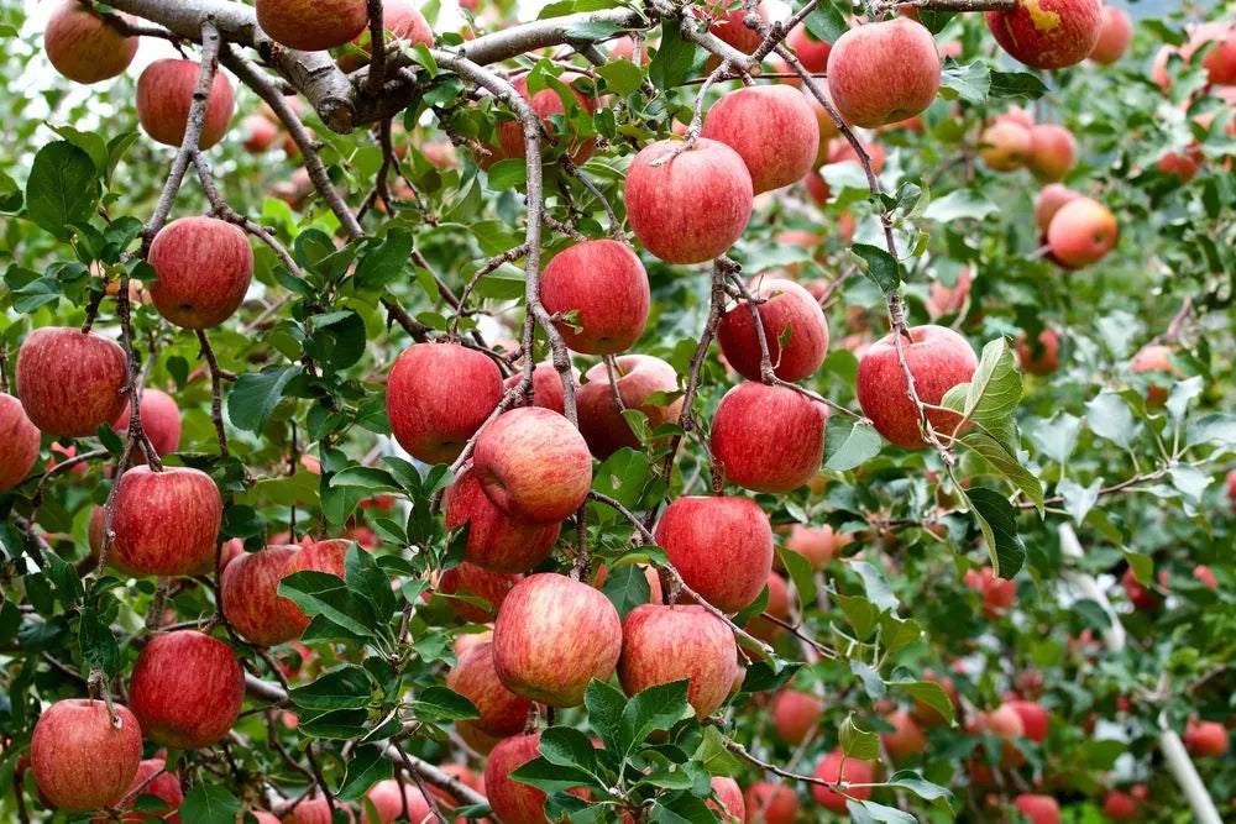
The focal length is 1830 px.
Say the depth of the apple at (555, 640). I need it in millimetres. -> 1133 millimetres
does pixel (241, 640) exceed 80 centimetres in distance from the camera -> yes
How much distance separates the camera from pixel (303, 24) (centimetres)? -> 127.7 centimetres
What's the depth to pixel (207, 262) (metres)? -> 1.371 metres
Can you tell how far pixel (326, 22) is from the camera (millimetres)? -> 1282 millimetres
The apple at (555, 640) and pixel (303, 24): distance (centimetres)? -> 47.3 centimetres
